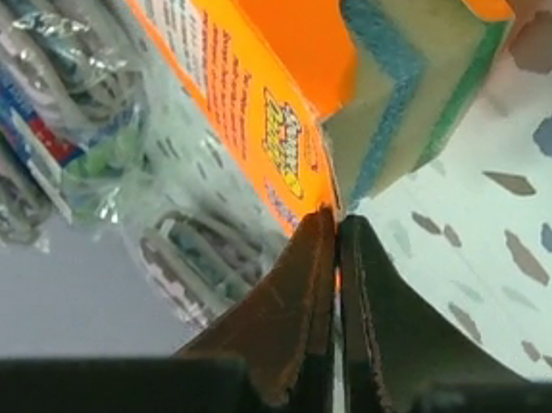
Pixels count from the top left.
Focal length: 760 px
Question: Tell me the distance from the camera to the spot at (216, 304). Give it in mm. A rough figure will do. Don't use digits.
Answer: Four hundred twenty millimetres.

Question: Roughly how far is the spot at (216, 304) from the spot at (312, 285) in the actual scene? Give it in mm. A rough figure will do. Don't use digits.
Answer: Three hundred twenty millimetres.

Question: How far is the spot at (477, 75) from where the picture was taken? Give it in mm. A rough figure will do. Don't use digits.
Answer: One hundred forty-nine millimetres.

